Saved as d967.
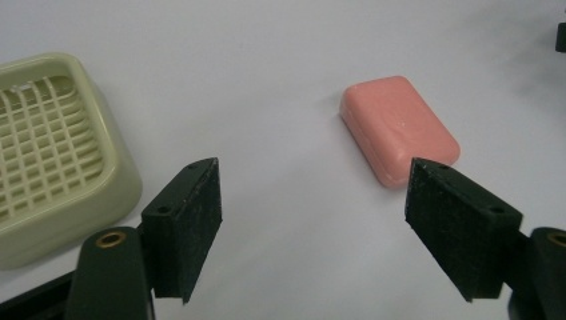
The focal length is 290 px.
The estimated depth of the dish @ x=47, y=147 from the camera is 174 millimeters.
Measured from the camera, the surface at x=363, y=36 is 282 millimeters away.
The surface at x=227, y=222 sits 175 millimeters from the camera.
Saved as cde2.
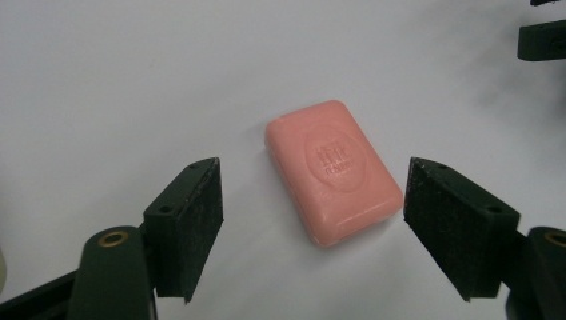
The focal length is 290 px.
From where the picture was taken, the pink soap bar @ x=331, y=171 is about 154 millimeters away.
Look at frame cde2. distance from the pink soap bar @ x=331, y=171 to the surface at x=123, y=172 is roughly 124 millimeters
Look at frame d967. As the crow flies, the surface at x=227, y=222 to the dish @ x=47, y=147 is 118 millimeters.
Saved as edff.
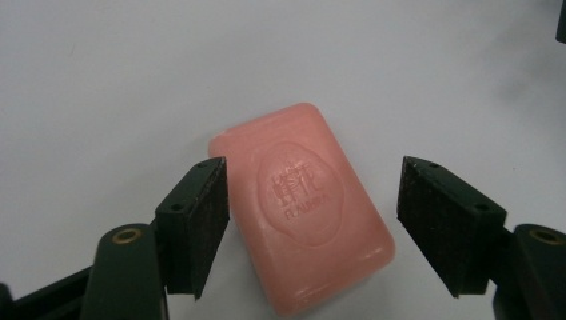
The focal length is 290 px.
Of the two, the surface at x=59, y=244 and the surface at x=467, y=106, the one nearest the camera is the surface at x=59, y=244.
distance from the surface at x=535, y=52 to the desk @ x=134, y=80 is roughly 251 millimeters
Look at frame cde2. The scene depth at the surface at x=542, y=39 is 189 millimeters.
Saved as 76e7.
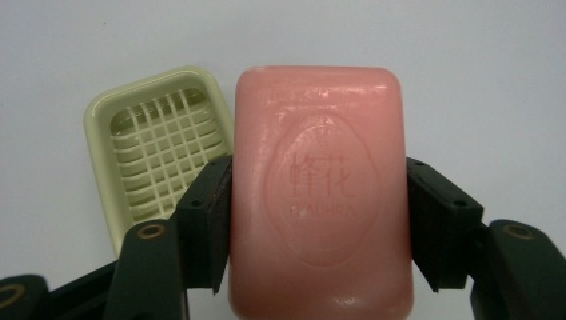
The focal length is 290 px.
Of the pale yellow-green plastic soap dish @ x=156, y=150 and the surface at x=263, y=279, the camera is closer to the surface at x=263, y=279.
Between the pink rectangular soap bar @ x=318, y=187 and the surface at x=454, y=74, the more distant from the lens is the surface at x=454, y=74.
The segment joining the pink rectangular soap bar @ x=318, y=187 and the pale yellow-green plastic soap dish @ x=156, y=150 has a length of 142 millimeters.
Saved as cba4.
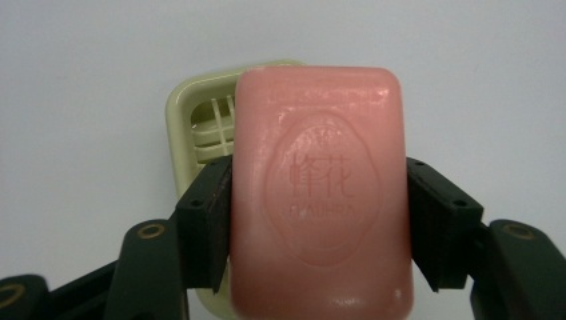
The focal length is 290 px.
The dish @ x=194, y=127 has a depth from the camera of 162 millimeters.
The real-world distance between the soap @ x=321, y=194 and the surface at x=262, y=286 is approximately 29 millimeters.
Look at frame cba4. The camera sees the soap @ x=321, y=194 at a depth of 79 millimeters.
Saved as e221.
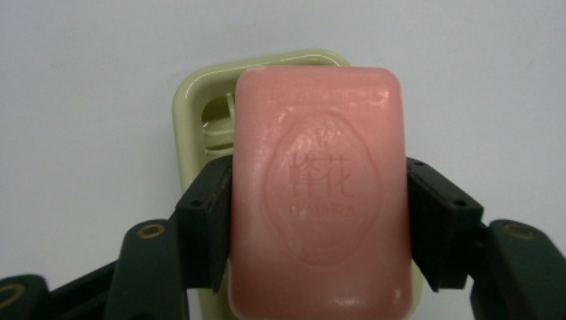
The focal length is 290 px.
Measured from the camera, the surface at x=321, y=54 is 133 millimeters away.
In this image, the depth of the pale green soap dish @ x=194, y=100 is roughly 129 millimeters.
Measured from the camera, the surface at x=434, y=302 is 137 millimeters away.
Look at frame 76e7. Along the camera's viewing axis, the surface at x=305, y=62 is 230 millimeters out.
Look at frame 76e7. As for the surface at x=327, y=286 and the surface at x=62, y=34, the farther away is the surface at x=62, y=34.
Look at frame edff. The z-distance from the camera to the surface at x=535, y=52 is 188 millimeters.
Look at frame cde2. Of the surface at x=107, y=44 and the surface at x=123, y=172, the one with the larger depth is the surface at x=107, y=44.
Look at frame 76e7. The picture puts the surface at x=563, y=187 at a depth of 208 millimeters.
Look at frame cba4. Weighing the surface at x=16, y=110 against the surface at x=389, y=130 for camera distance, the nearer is the surface at x=389, y=130.
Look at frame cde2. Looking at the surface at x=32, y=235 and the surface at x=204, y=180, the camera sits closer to the surface at x=204, y=180.
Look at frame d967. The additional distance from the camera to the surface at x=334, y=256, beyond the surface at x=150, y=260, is 100 millimeters.
